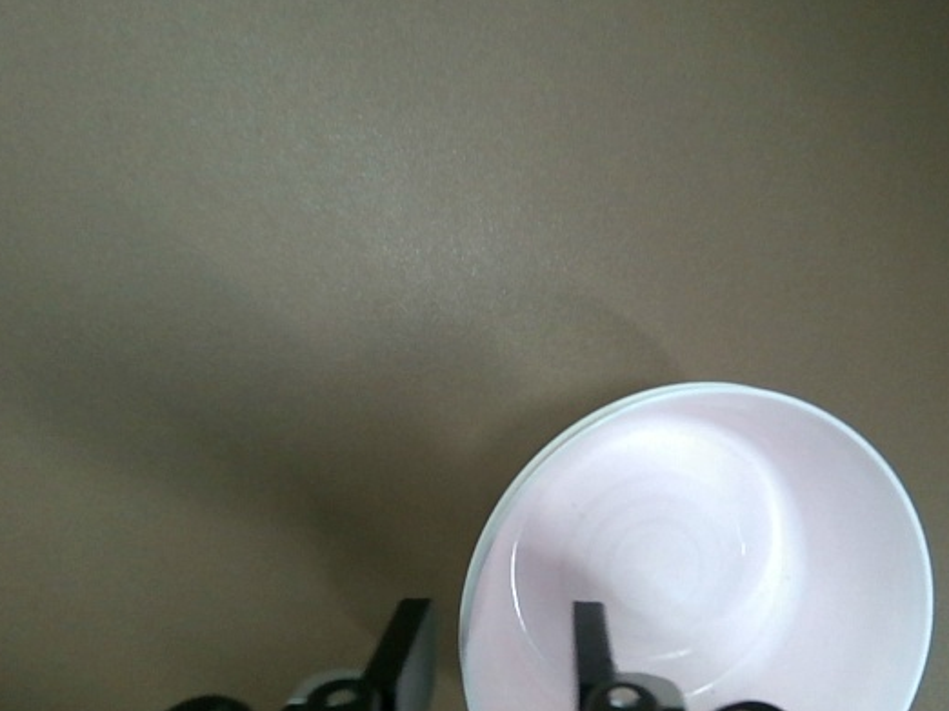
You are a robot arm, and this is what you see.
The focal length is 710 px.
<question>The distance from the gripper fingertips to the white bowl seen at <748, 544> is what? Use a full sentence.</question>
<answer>From the fingertips, the distance to the white bowl seen at <748, 544> comes to 8.4 centimetres.</answer>
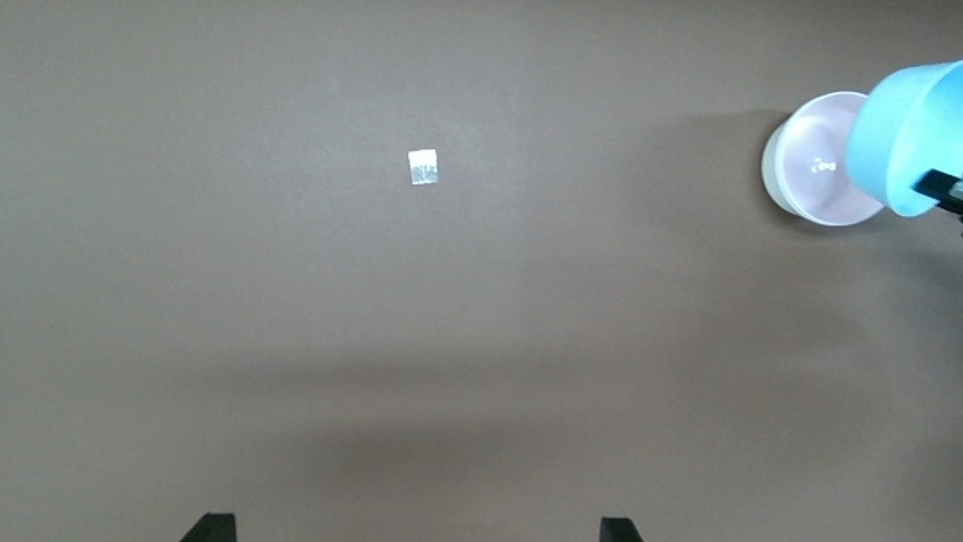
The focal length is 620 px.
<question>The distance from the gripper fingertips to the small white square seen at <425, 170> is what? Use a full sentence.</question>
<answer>From the fingertips, the distance to the small white square seen at <425, 170> comes to 43.8 centimetres.</answer>
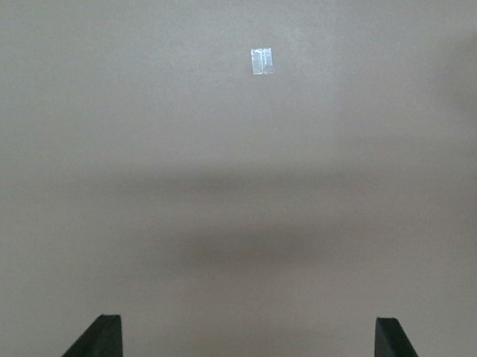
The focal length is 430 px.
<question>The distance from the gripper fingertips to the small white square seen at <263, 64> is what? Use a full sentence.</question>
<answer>From the fingertips, the distance to the small white square seen at <263, 64> comes to 39.0 centimetres.</answer>
